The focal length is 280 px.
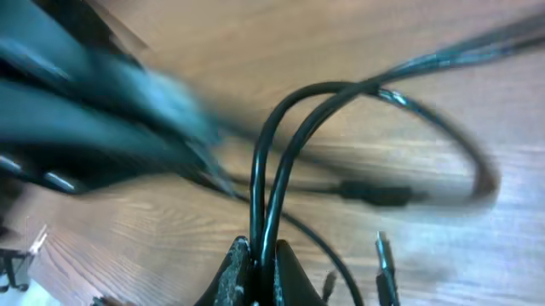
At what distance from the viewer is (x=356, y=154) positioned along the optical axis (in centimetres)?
41.5

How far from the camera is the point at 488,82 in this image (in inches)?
14.22

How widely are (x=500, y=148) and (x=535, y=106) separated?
0.064 m

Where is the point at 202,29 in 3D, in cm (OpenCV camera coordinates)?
(-20.7, -37.4, 84.0)

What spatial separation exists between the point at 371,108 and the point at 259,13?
0.447 meters

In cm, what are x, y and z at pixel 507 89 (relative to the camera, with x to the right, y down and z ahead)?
(30.0, -7.9, 34.6)

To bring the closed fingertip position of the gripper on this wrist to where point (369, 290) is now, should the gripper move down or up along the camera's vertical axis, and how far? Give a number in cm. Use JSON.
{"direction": "down", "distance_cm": 13.4}

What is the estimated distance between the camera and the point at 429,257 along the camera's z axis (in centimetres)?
31.6

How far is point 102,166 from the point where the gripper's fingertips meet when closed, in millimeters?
75

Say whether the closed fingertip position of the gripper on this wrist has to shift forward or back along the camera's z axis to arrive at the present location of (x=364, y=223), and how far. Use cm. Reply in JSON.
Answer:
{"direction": "forward", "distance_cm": 27.3}

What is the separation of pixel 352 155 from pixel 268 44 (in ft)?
1.185

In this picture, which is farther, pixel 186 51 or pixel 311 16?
pixel 186 51

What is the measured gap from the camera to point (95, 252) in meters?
0.651

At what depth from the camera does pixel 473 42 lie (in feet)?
1.292

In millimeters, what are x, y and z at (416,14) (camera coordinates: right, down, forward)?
(248, -232, 463)

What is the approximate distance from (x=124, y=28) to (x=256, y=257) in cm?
111.3

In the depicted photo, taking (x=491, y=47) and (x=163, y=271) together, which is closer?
(x=491, y=47)

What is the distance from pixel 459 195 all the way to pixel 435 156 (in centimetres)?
5.7

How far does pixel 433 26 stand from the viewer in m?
0.437

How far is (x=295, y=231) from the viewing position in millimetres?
413

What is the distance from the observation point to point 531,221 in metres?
0.284

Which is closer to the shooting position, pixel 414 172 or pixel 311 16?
pixel 414 172

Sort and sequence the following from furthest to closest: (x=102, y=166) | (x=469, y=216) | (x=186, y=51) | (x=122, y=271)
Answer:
(x=186, y=51) > (x=122, y=271) > (x=469, y=216) > (x=102, y=166)

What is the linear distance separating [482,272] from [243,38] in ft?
2.157

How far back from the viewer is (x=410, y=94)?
410mm

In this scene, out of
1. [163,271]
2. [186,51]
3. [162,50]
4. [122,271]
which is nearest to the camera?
[163,271]

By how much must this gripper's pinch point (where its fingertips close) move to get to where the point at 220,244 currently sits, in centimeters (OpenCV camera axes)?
(-8.4, 12.5, 37.8)
